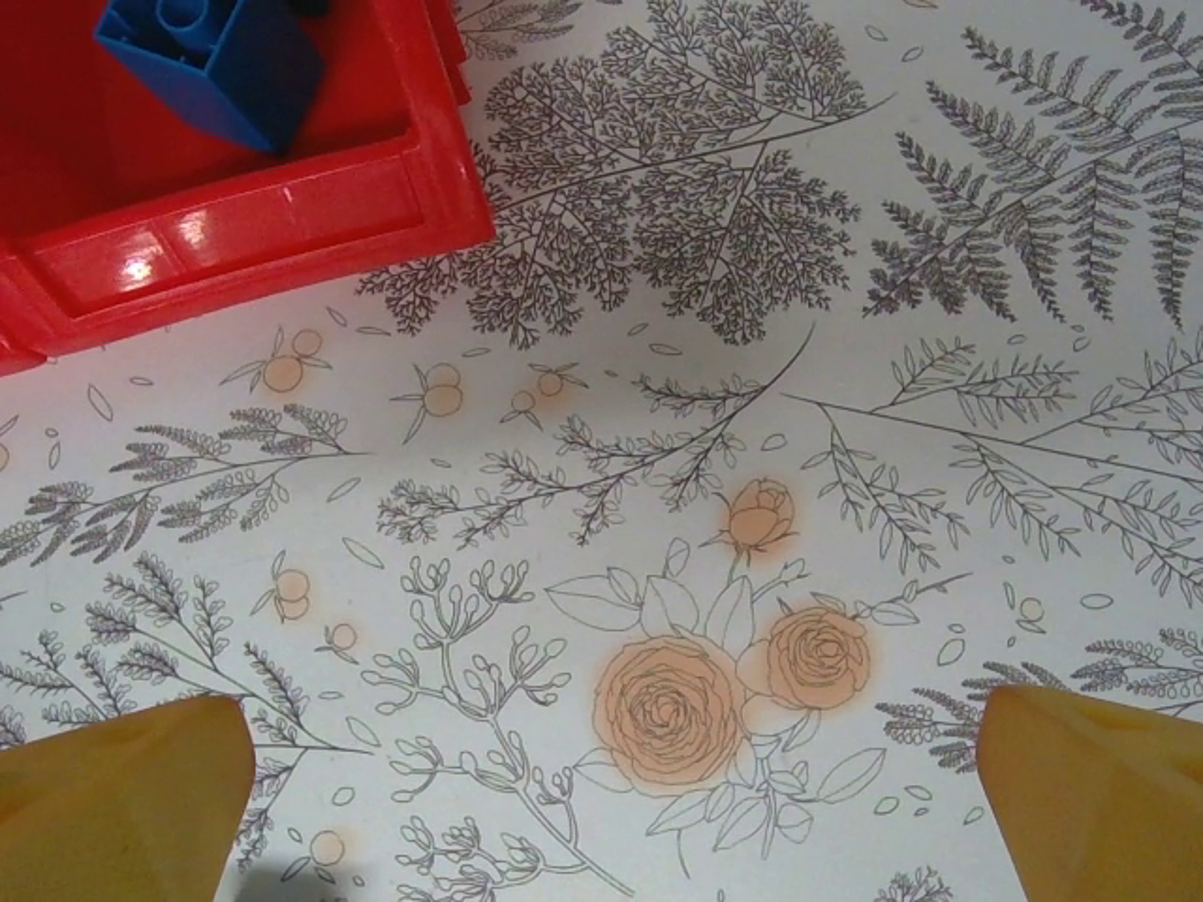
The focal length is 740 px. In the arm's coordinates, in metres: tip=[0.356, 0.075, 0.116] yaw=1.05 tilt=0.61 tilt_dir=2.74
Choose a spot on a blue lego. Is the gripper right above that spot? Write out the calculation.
Blue lego: at (235, 66)
Where the gripper would land: (644, 650)
Error right in the image ≈ -0.096 m
Error up in the image ≈ 0.145 m
Image right, in the arm's axes = (cos(yaw), sin(yaw)) = (cos(1.05), sin(1.05)) = (0.498, 0.867)
Image up, in the arm's axes = (-sin(yaw), cos(yaw)) = (-0.867, 0.498)
Move = error right · image right + error up · image up = -0.096 · (0.498, 0.867) + 0.145 · (-0.867, 0.498) = (-0.174, -0.011) m
New position = tip + move = (0.356, 0.075) + (-0.174, -0.011) = (0.182, 0.064) m
Length of the move = √((-0.174)² + (-0.011)²) = 0.174 m
Lined up (within 0.02 m)? 0.174 ≥ 0.02, so no
